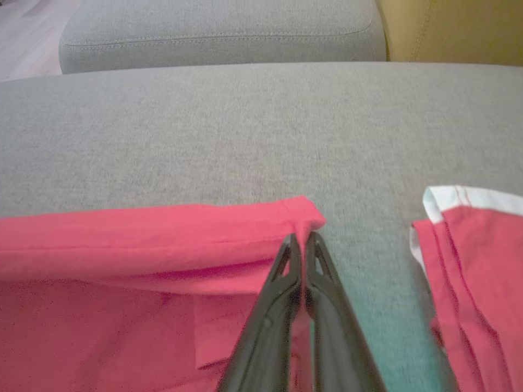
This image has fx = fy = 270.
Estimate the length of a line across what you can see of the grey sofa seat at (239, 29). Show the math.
Actual size ≈ 52.4 cm
Edges: (62, 37), (381, 24)
Apparent size = √((381 − 62)² + (37 − 24)²) = 319 px
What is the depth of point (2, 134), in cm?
23.4
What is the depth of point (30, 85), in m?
0.28
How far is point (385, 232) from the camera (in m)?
0.17
